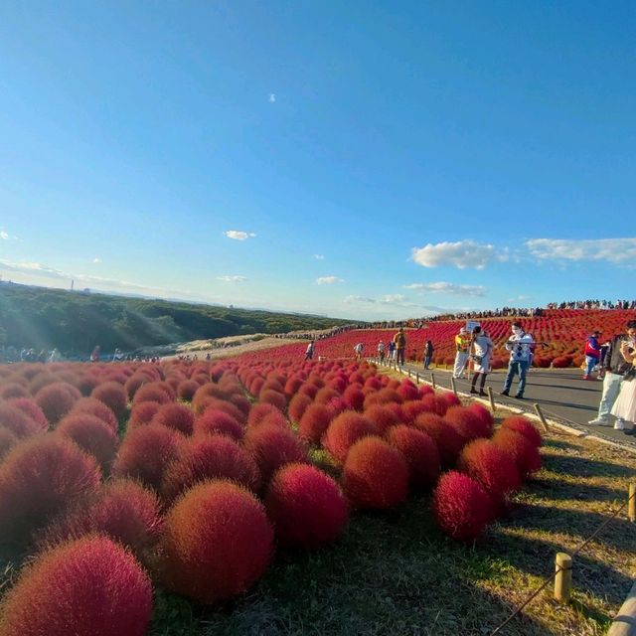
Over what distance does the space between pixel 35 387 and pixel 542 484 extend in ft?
37.4

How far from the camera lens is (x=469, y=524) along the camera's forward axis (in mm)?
4316

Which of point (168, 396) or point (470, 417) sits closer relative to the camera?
point (470, 417)

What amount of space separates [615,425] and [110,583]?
28.3 feet

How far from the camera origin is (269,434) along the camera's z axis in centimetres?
514

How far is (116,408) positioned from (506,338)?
29.5 meters

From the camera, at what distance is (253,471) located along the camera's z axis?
4441 mm

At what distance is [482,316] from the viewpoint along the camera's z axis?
53.9 m

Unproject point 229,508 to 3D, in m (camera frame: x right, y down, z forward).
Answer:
(-0.64, 1.37, 3.05)

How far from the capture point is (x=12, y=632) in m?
2.12

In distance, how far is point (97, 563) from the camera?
2.32 m

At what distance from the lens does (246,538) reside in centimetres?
307

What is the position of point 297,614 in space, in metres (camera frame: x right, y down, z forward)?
(-0.15, 2.25, 3.22)

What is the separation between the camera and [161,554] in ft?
10.6

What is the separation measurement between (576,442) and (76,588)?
7775mm

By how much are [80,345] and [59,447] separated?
80.5 metres

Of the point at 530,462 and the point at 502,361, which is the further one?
the point at 502,361

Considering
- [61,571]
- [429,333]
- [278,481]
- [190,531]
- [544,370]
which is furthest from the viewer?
[429,333]

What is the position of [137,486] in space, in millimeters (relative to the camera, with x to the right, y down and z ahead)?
(-1552, 1449, 3654)

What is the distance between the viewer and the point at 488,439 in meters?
6.25

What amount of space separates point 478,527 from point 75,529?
144 inches

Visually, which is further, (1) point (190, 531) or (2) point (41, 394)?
(2) point (41, 394)

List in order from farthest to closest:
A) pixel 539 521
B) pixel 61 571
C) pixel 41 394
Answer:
1. pixel 41 394
2. pixel 539 521
3. pixel 61 571
